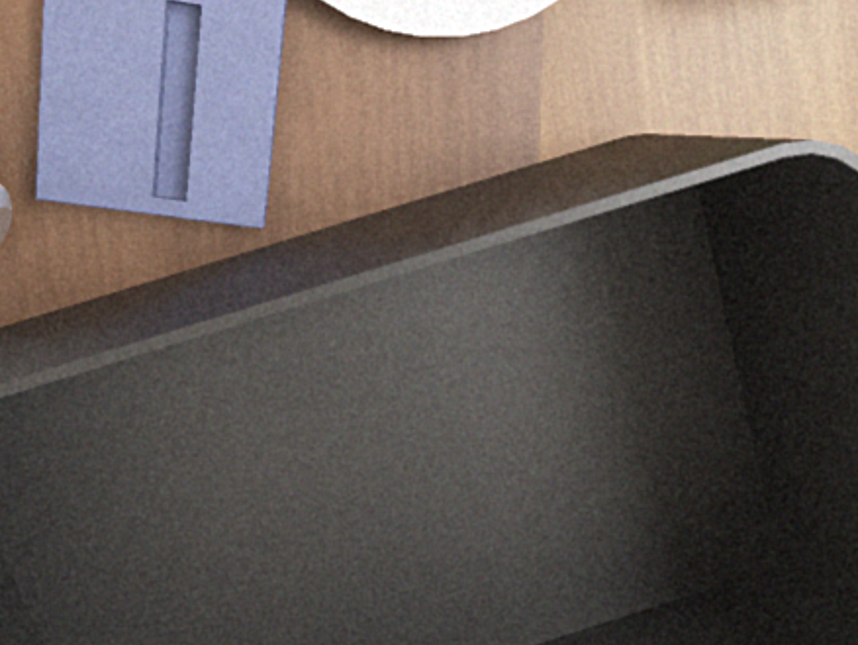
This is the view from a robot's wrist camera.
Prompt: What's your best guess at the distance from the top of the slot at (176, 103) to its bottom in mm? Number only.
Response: 8

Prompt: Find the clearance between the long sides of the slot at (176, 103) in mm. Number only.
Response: 12

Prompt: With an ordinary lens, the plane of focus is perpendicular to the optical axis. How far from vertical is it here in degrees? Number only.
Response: 77

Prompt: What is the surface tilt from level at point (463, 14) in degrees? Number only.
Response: 17

